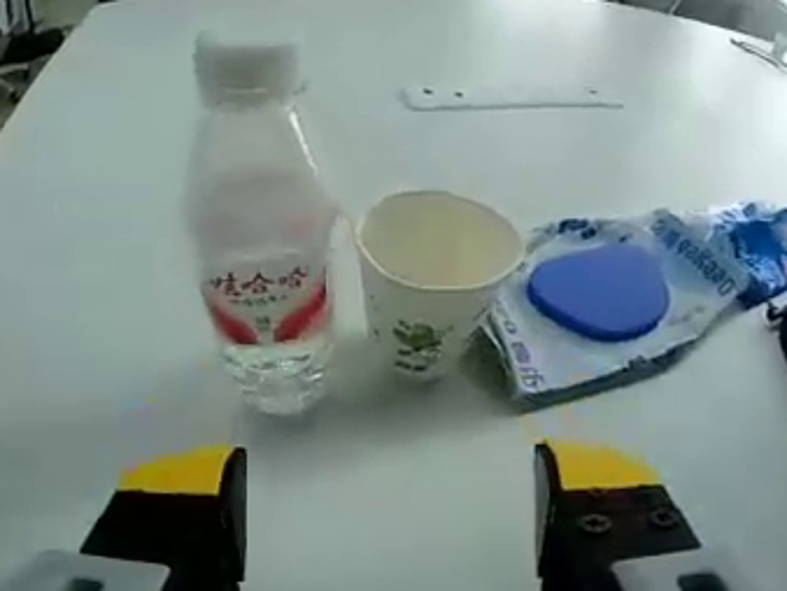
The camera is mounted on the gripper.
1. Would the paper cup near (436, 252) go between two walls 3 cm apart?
no
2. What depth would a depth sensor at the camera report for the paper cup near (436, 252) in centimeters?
24.2 cm
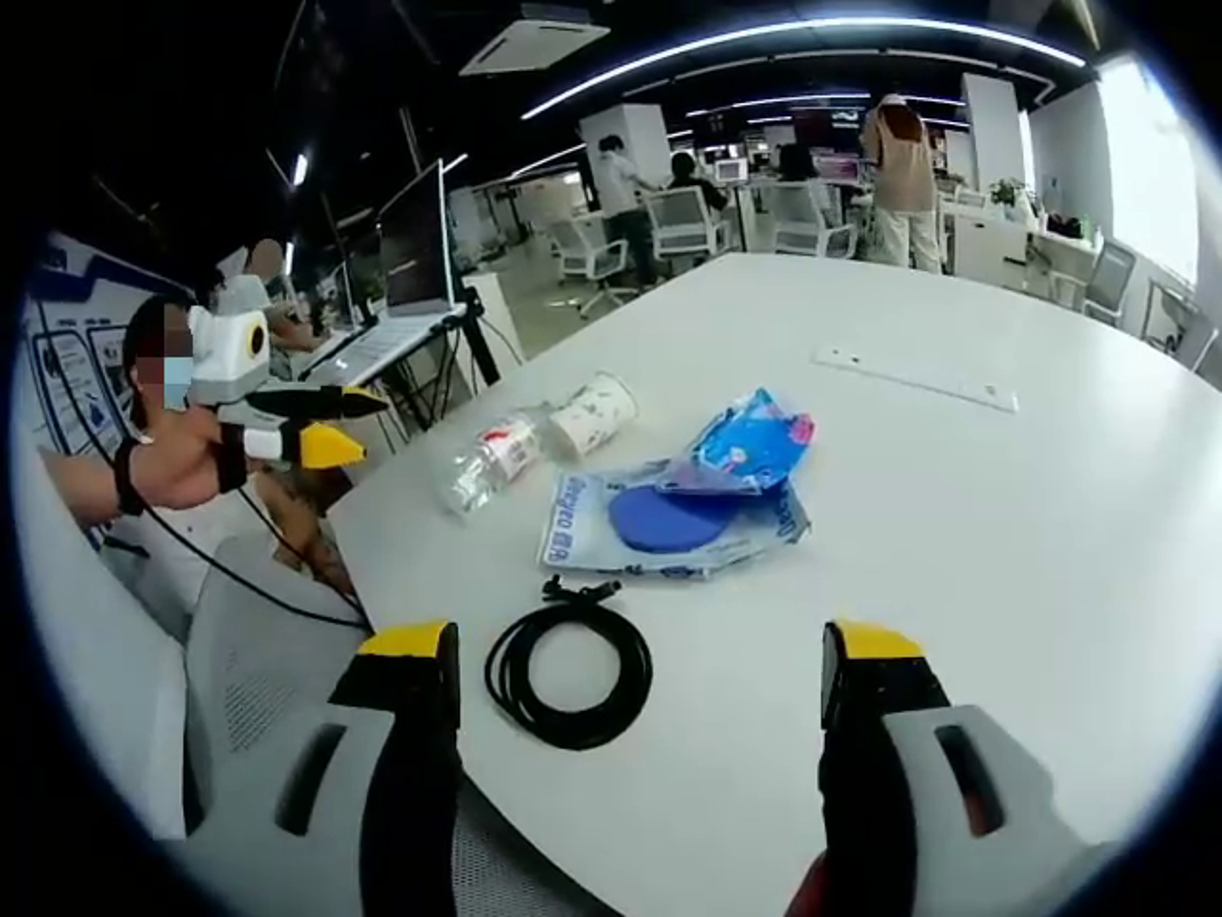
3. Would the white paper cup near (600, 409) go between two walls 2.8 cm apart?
no
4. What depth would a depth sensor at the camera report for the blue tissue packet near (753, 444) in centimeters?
33.7 cm
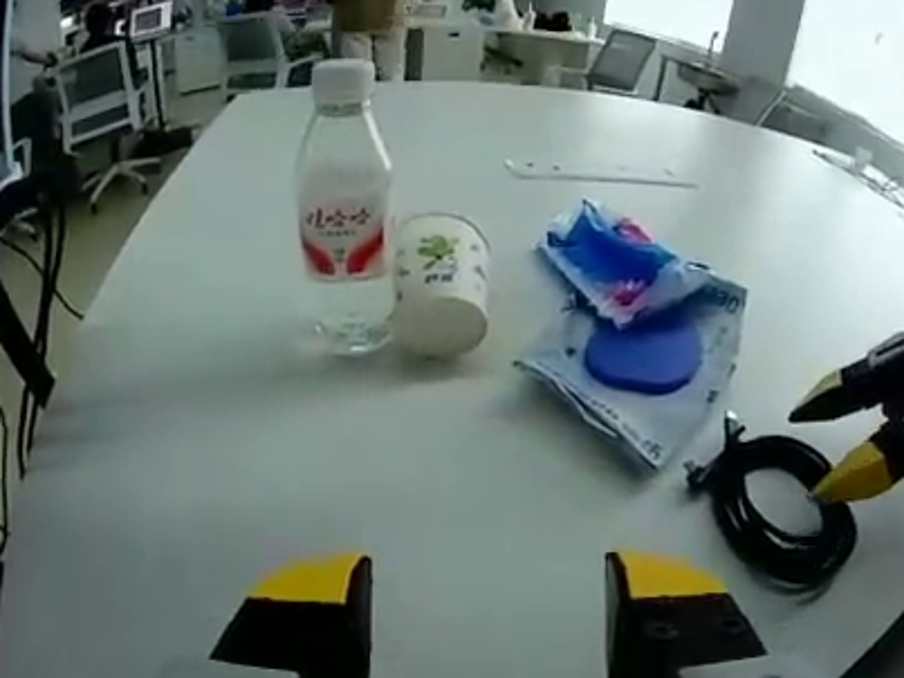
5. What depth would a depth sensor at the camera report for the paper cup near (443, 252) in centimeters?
28.5 cm
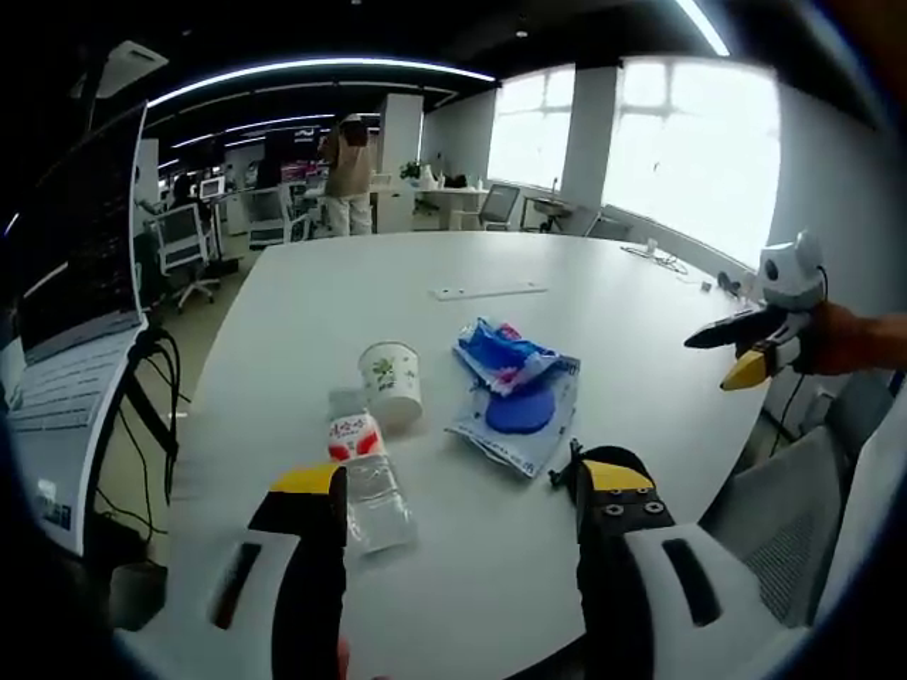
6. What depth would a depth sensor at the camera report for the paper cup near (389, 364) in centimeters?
31.2 cm
